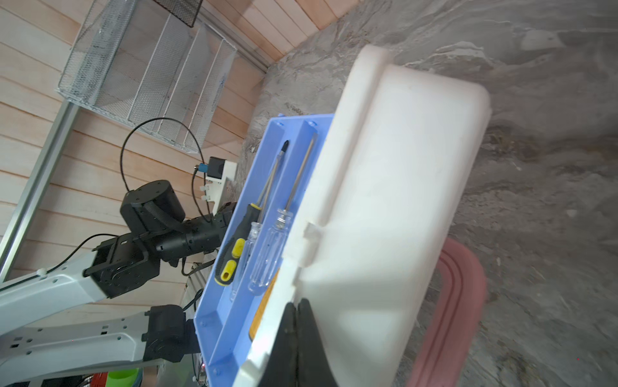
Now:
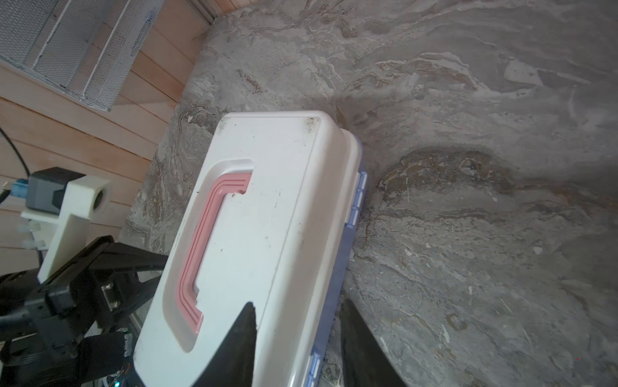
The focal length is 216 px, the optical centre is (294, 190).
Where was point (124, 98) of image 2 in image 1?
[208, 142]
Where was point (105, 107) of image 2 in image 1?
[197, 150]
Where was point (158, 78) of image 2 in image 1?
[230, 123]
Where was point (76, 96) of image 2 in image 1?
[180, 146]
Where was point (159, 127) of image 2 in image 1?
[233, 160]
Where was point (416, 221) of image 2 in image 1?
hidden
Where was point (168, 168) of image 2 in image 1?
[240, 190]
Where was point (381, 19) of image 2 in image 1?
[398, 30]
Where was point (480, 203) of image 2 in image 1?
[503, 176]
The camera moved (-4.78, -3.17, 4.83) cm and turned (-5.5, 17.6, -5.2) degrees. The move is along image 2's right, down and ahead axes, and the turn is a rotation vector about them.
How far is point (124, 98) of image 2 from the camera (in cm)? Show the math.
Match in image 1: (208, 142)
Lens distortion: small
With the camera's turn undone = (208, 142) rotated by (5.5, -17.6, 5.2) degrees = (120, 94)
Disparity in x = 120 - 124 = -4 px, too small to triangulate
Depth ≈ 57.8 cm
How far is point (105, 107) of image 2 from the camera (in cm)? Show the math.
Match in image 1: (197, 150)
Lens distortion: small
With the camera's turn undone = (197, 150) rotated by (5.5, -17.6, 5.2) degrees = (103, 102)
Disparity in y = 102 - 107 = -5 px, too small to triangulate
Depth ≈ 44.5 cm
